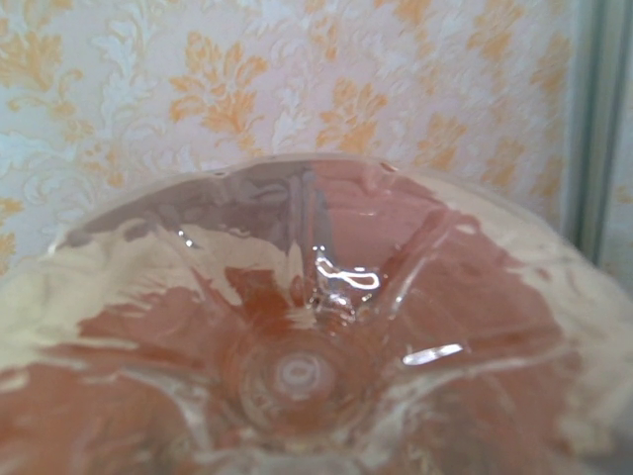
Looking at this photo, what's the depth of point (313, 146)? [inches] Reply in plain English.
Point (313, 146) has a depth from the camera of 10.0 inches.
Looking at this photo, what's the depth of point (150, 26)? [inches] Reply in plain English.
Point (150, 26) has a depth from the camera of 7.2 inches.
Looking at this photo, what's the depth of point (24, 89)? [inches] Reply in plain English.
Point (24, 89) has a depth from the camera of 6.6 inches.
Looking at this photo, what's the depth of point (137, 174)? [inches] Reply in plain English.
Point (137, 174) has a depth from the camera of 8.1 inches.
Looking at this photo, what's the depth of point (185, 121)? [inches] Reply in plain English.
Point (185, 121) has a depth from the camera of 8.2 inches.
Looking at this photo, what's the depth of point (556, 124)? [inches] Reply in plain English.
Point (556, 124) has a depth from the camera of 15.1 inches.
